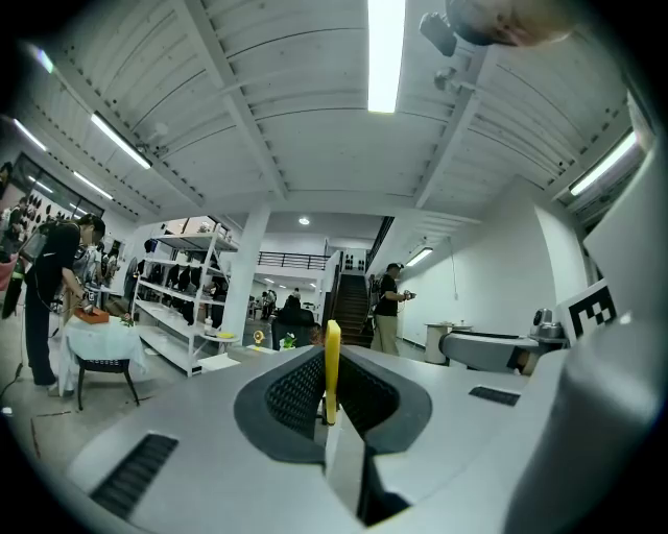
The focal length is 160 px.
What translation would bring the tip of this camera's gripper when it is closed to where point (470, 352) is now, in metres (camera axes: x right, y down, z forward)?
(0.131, 0.032, 0.007)

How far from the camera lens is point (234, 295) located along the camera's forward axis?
1.94 m

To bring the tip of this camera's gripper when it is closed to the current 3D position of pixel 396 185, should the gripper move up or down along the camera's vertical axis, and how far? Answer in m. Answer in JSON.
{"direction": "up", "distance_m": 1.207}

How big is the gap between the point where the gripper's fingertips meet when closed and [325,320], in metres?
3.75

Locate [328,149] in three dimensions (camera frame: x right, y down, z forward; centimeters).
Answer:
(-4.3, -136.9, 158.7)

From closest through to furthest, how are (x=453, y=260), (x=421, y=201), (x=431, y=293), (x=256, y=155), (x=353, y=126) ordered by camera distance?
(x=353, y=126), (x=256, y=155), (x=421, y=201), (x=453, y=260), (x=431, y=293)

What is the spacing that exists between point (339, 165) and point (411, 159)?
2.886 feet

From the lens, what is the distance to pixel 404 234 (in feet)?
10.23

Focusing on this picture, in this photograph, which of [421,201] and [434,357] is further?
[434,357]

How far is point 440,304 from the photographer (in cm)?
311.7

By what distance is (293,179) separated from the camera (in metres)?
2.12

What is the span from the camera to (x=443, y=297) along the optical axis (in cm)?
306.5

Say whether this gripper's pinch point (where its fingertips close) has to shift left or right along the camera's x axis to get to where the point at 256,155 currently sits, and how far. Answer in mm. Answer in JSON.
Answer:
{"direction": "left", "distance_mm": 872}

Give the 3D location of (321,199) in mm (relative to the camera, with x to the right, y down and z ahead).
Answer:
(-151, -1022, 2271)

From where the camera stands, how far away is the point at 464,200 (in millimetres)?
1930

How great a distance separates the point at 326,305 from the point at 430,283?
2.74 metres

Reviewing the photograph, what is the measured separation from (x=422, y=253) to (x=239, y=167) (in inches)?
145.32

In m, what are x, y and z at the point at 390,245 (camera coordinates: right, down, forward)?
(1.445, -0.535, 3.725)

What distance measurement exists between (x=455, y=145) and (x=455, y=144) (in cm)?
1.5

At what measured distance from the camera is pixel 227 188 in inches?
90.25

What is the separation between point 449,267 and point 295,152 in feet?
11.60

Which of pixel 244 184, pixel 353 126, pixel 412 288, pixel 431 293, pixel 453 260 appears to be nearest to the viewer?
pixel 353 126

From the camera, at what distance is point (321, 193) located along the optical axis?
7.479 feet

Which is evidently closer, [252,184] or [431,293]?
[252,184]

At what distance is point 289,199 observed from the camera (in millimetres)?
2318

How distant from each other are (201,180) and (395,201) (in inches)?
126.21
